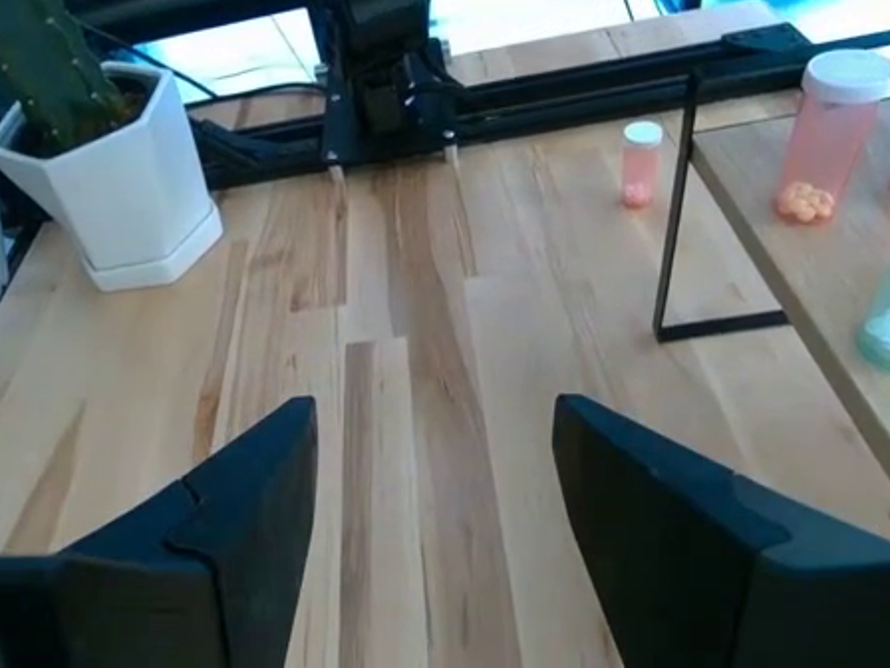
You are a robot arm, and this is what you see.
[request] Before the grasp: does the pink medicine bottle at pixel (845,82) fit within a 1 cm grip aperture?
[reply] No
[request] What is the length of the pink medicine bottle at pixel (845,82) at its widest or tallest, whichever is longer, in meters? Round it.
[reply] 0.07 m end to end.
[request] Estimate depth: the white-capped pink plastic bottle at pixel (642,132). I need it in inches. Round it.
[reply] It's roughly 19 in from the lens.
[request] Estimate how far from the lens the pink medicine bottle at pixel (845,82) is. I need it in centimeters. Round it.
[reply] Looks like 21 cm.
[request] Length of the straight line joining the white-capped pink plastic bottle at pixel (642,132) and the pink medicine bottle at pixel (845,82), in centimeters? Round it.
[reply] About 27 cm.
